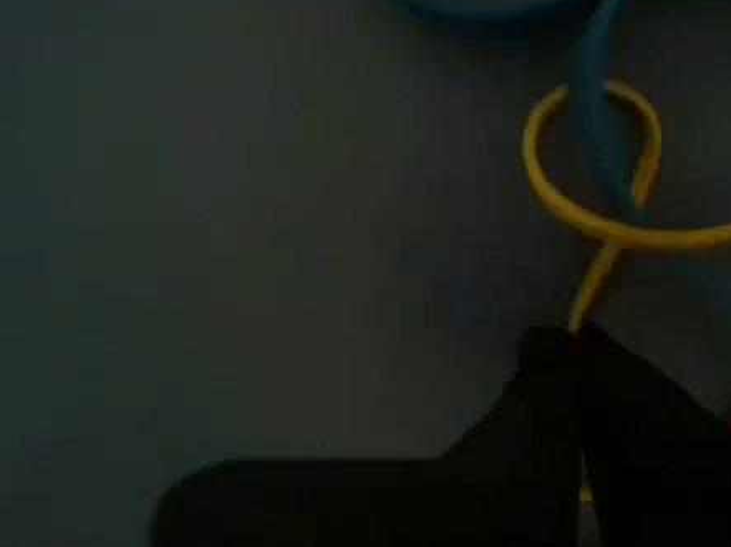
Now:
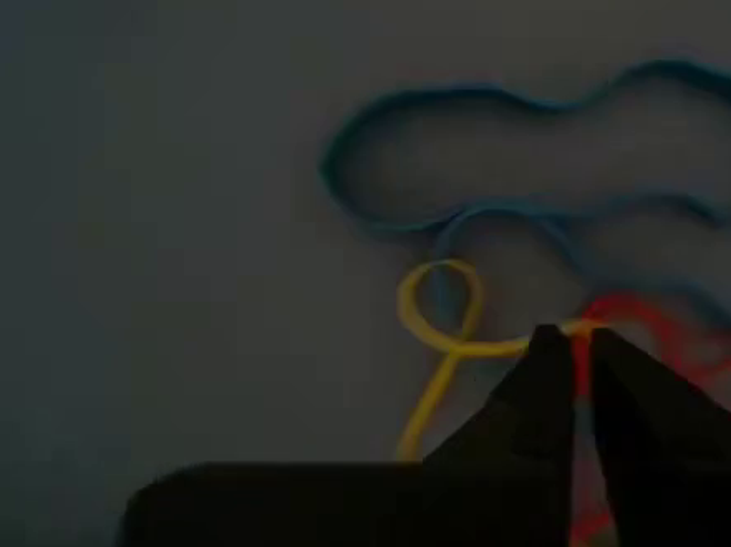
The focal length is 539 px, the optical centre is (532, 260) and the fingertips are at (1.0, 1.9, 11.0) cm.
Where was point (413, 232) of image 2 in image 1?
[537, 15]
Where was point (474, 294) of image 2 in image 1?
[649, 141]
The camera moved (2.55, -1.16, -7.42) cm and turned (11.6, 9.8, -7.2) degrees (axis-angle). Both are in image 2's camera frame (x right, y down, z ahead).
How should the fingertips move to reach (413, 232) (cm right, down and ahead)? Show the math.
Match in image 1: (537, 15)
Lens distortion: small
With the camera's turn undone = (537, 15) rotated by (-11.6, -9.8, 7.2) degrees = (469, 132)
Shift in y = 132 − 232 = -100 px
Pixels from centre = 132 − 260 = -128 px
Depth = (focal length × move down − pixels from centre × move ahead) / shift = (539 × (-1.16) − (-128) × (-7.42)) / (-100) = (-625.24 − 949.76) / (-100) = -1575 / (-100) = 15.8 cm
Right of the camera = (x − centre x) × depth / focal length = (413 − 532) × 15.8 / 539 = -3.5 cm
Down from the camera = (y − centre y) × depth / focal length = (232 − 260) × 15.8 / 539 = -0.8 cm
From the fingertips = (right, down, depth) − fingertips = (-3.5, -0.8, 15.8) − (1.0, 1.9, 11.0) = (-4.5, -2.7, 4.8) cm
If I closed now, would that point be between the fingertips? no
